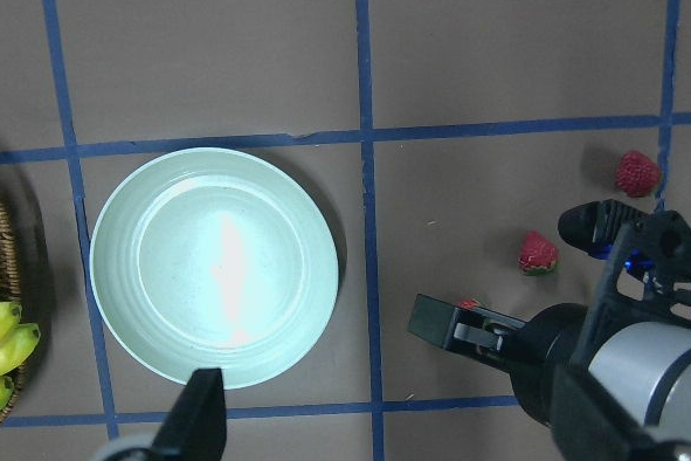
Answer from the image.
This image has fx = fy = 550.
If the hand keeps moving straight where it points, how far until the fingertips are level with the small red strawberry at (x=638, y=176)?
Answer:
27.8 centimeters.
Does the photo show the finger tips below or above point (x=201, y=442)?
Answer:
Above.
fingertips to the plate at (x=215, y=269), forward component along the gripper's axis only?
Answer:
29.3 centimeters.
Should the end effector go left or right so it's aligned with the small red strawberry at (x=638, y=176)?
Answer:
Right.
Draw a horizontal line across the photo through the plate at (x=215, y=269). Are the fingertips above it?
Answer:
No.
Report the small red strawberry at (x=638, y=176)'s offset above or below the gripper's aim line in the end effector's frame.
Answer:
3.7 centimeters up.
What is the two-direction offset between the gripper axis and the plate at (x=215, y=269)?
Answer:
12.9 centimeters left / 4.3 centimeters down.
